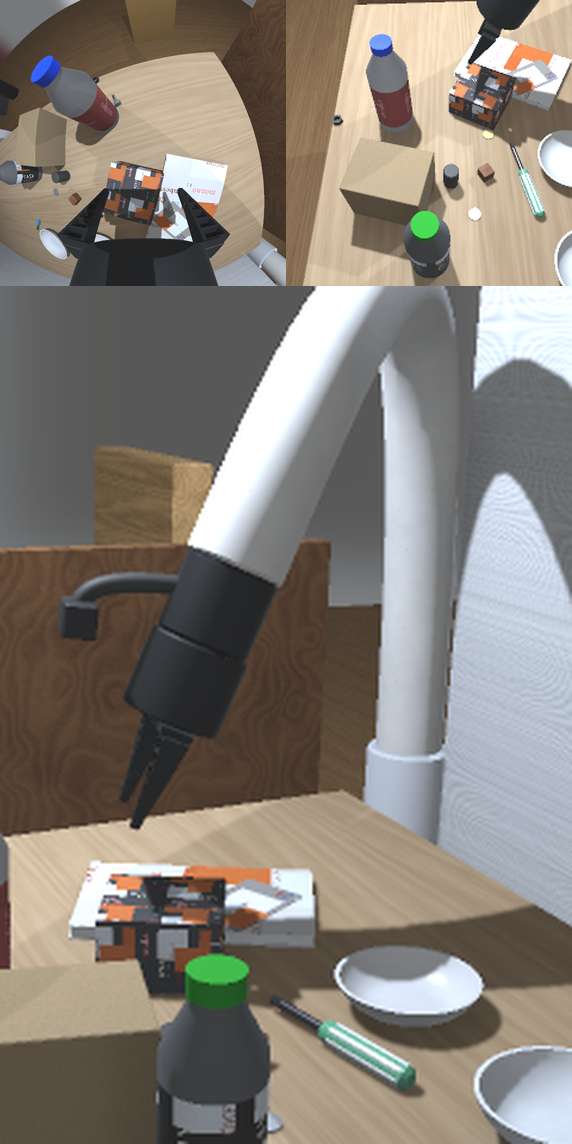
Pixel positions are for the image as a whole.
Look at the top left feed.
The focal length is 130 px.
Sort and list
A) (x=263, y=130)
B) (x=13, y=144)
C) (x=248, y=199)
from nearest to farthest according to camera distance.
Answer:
1. (x=248, y=199)
2. (x=263, y=130)
3. (x=13, y=144)

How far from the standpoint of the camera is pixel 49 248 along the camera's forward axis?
0.683ft

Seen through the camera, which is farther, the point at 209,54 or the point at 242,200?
the point at 209,54

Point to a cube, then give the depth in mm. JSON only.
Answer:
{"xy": [74, 199], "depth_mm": 217}

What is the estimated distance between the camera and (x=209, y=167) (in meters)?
0.207

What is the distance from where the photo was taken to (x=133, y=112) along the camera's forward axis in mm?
242

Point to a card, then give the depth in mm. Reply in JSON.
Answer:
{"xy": [173, 221], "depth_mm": 201}

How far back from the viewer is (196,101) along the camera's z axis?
232mm

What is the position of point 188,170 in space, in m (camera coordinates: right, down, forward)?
(0.080, 0.048, 0.211)

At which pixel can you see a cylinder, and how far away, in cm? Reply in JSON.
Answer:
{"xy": [60, 176], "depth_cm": 20.8}

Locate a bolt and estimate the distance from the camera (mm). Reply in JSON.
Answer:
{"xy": [117, 102], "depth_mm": 233}

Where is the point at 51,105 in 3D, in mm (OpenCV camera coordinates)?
(-249, -103, 269)

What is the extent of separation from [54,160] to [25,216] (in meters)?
0.322

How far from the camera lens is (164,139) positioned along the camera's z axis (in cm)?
23.1

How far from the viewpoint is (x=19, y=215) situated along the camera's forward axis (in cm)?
25.1

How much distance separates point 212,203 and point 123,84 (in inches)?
11.91

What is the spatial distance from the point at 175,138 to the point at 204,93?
0.119 m

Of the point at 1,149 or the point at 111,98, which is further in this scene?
the point at 1,149

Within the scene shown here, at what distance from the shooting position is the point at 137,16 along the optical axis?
703 millimetres

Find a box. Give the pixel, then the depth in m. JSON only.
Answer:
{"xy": [132, 191], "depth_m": 0.173}

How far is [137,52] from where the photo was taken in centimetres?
103.9

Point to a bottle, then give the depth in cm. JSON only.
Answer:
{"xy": [75, 95], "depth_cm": 11.3}

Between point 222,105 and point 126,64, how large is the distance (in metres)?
1.098
